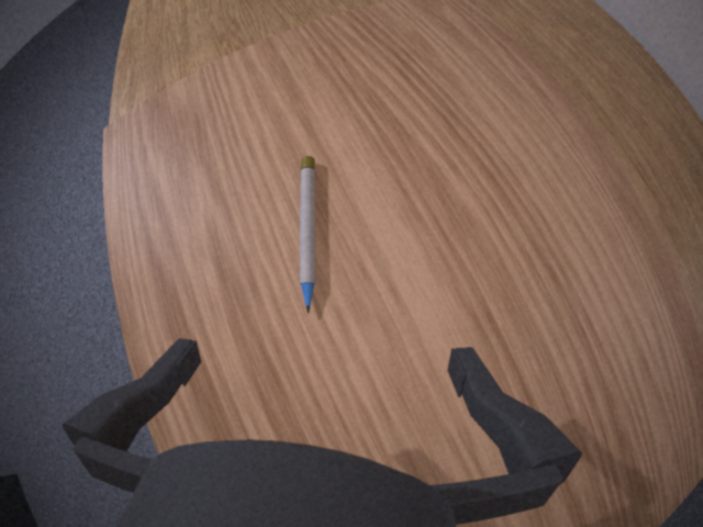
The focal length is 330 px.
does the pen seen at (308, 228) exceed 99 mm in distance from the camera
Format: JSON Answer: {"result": true}
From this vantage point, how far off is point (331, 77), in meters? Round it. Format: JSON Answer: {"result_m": 0.23}
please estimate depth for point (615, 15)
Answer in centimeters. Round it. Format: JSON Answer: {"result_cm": 26}
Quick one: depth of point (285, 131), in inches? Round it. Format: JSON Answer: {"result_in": 9}
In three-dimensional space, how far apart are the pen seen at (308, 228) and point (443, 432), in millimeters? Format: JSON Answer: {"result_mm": 142}
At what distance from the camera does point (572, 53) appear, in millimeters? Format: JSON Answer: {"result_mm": 236}
